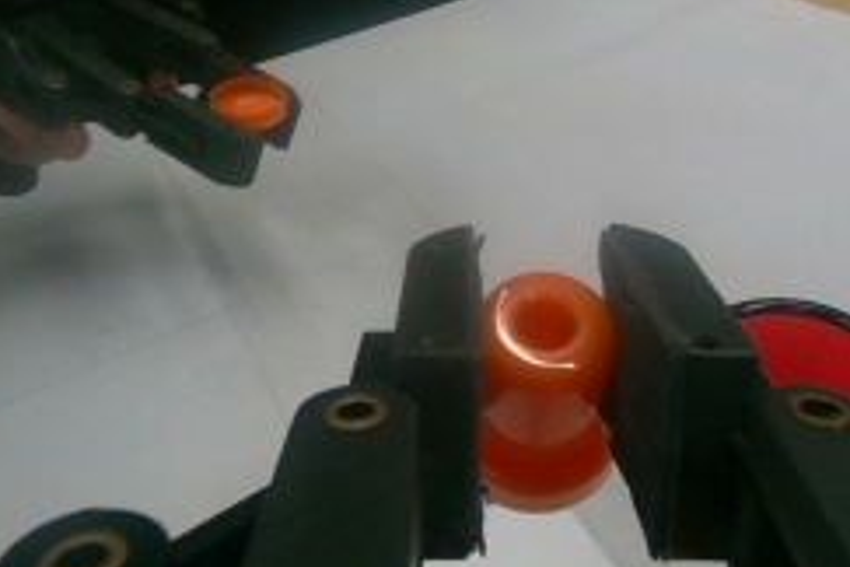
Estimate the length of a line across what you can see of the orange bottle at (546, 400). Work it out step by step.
Actual size ≈ 2.9 cm
Opposite edges: (544, 510), (550, 275)
Size in the image = √((550 − 544)² + (510 − 275)²) = 235 px
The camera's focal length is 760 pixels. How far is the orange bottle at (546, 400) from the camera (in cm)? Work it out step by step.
Depth = focal length × actual size / size in the image = 760 × 2.9 / 235 = 9.4 cm
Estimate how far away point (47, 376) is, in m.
0.288
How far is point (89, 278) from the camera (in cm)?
33.6
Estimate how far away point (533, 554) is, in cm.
20.3
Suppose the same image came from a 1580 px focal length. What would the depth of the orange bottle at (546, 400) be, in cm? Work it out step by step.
Depth = focal length × actual size / size in the image = 1580 × 2.9 / 235 = 19.5 cm
